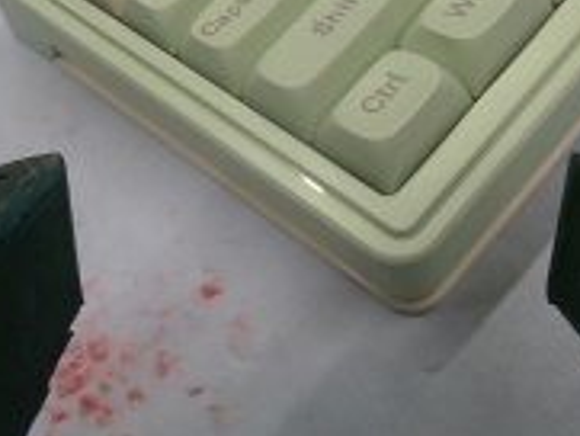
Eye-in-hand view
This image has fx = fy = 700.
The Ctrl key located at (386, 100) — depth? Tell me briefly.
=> 0.117 m from the camera.
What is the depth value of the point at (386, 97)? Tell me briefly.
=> It's roughly 0.117 m from the lens.
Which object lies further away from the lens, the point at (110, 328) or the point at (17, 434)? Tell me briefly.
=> That's the point at (110, 328).
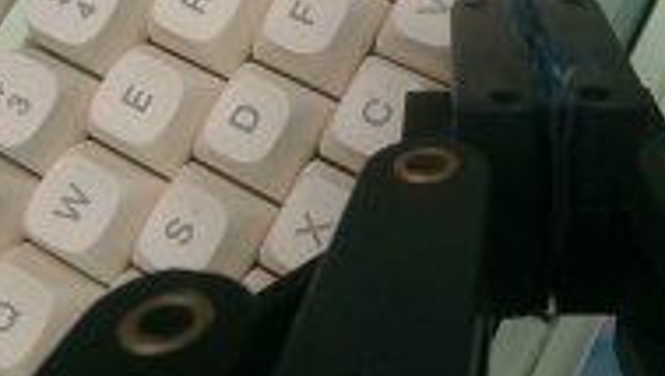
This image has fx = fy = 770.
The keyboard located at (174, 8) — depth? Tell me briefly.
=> 0.129 m from the camera.
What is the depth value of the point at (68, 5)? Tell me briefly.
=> It's roughly 0.133 m from the lens.
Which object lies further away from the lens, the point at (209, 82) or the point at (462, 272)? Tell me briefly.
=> That's the point at (209, 82).
